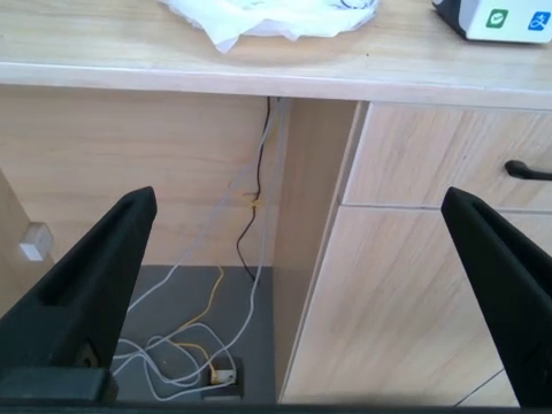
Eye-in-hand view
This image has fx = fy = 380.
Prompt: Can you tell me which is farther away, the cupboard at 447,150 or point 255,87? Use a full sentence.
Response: For the cupboard at 447,150 versus point 255,87, the deeper object is the cupboard at 447,150.

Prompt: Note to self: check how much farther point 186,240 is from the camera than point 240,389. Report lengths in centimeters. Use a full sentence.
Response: With point 240,389 set to zero depth, point 186,240 sits at 16.1cm.

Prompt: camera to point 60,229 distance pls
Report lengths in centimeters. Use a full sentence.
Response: The distance from the camera to point 60,229 is 117.1cm.

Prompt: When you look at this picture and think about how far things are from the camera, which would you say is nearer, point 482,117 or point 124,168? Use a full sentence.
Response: Point 482,117 and point 124,168 differ in depth, and the closer of them is point 482,117.

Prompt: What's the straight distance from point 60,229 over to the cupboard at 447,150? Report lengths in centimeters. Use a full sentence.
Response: The 3D distance between point 60,229 and the cupboard at 447,150 comes to 115.6cm.

